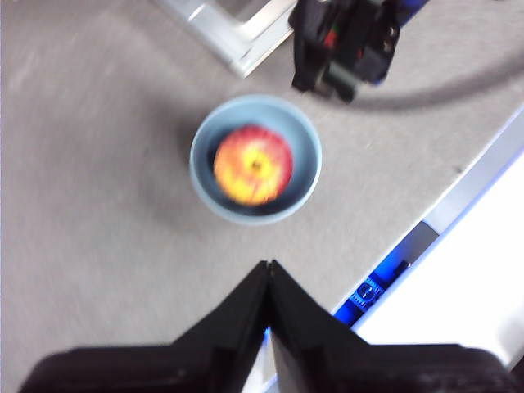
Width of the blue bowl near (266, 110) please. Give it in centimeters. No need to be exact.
Around 12cm across.
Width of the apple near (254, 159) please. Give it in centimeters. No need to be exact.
Around 7cm across.
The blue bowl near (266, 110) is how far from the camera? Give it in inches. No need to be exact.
Estimated at 14in.
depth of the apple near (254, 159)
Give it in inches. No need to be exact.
It's 13in away.
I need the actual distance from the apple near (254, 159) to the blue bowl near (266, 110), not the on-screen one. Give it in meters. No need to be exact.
They're about 0.06m apart.
